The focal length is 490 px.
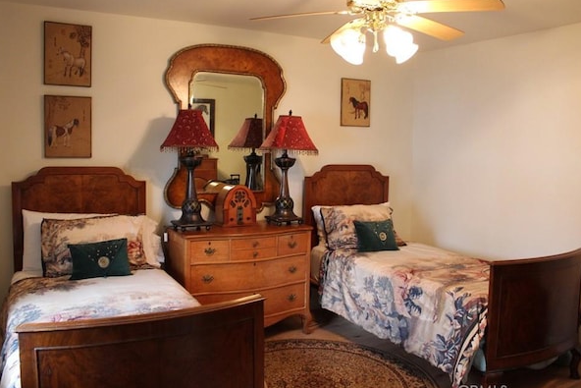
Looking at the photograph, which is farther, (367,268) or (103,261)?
(367,268)

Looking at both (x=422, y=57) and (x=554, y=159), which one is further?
(x=422, y=57)

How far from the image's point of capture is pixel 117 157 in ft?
11.2

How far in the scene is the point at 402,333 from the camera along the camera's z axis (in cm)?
306

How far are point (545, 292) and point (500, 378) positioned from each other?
53 cm

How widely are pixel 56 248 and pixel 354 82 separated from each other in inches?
106

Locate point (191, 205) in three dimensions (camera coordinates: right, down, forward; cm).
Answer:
(-68, 8, 339)

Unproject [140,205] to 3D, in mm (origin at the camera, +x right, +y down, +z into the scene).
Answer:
(-1051, 83, 3433)

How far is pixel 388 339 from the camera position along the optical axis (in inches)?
126

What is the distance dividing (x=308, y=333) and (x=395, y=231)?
120cm

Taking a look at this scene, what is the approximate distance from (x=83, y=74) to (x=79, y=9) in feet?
1.37

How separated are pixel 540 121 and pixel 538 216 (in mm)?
695

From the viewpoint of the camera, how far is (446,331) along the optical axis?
2745 millimetres

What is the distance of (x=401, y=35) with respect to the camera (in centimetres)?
233

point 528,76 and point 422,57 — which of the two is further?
point 422,57

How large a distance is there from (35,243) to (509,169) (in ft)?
11.1

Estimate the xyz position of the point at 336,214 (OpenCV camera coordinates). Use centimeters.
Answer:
(36, 16, 389)

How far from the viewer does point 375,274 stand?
3.30 m

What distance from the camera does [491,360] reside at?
256 cm

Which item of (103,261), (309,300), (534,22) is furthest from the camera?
(309,300)

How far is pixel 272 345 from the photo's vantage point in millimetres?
3437

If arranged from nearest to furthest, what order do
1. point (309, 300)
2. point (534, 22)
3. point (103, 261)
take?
point (103, 261) < point (534, 22) < point (309, 300)

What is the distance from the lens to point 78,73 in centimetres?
325
